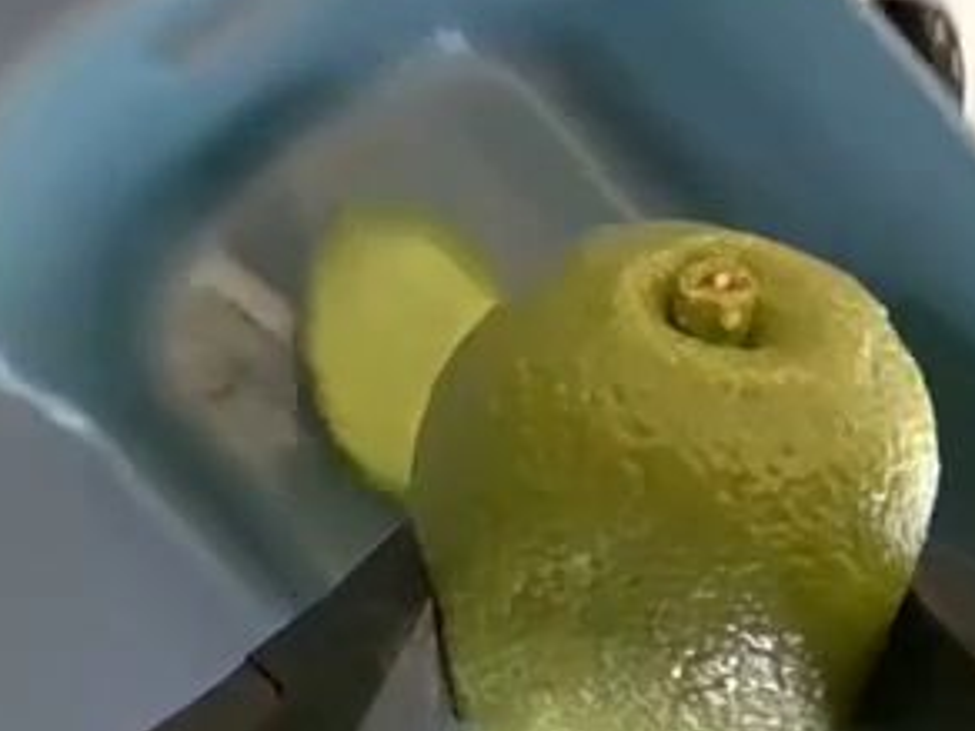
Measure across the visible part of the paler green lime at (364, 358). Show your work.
Physical span ≈ 4.4 cm
Edges: (329, 431), (431, 224)
Span in pixels = √((431 - 329)² + (431 - 224)²) = 231 px
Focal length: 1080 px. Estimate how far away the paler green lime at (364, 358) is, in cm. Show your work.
Depth = focal length × physical span / span in pixels = 1080 × 4.4 / 231 = 20.6 cm
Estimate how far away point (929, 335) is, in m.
0.232
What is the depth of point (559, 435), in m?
0.085
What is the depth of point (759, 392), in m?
0.084
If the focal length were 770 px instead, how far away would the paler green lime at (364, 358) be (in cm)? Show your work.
Depth = focal length × physical span / span in pixels = 770 × 4.4 / 231 = 14.7 cm
